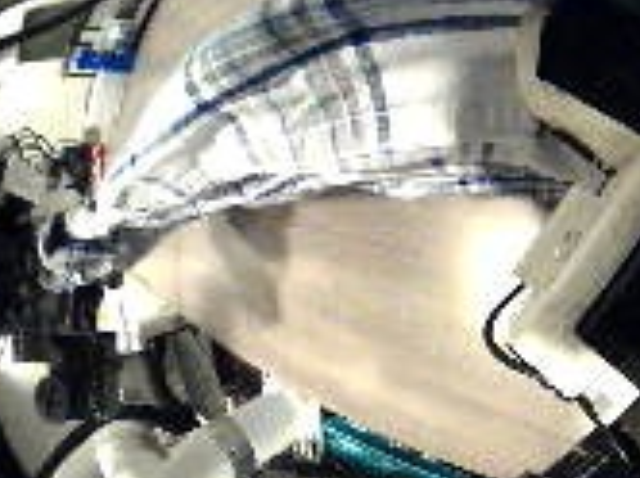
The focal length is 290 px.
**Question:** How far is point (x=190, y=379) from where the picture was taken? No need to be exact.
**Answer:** 56 inches

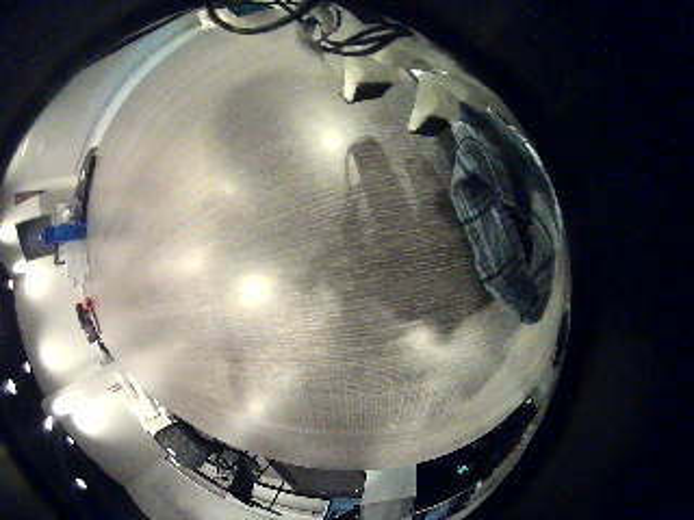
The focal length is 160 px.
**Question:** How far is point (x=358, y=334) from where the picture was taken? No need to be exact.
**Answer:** 3 inches

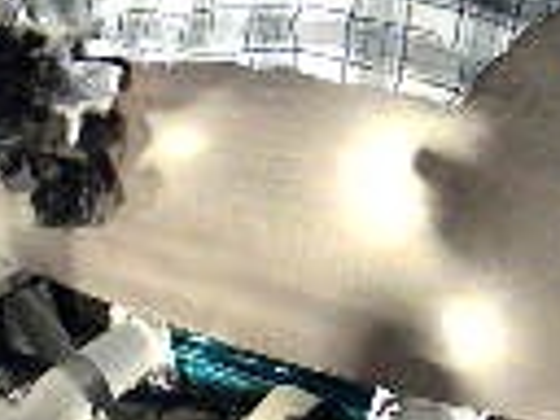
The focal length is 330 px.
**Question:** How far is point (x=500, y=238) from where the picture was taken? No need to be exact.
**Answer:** 8 inches

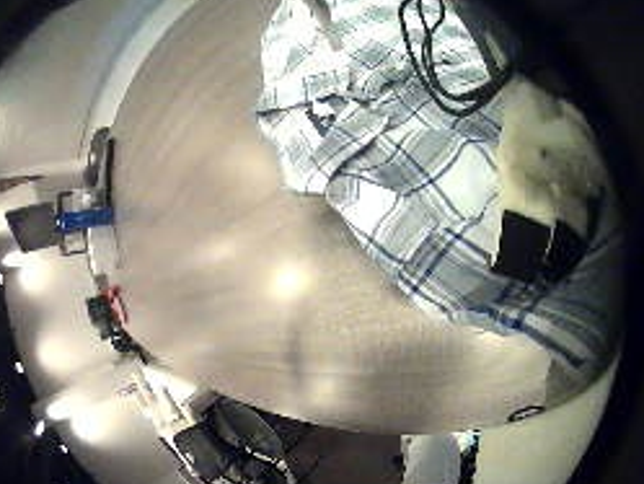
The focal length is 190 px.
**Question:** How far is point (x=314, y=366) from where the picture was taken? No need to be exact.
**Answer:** 8 inches

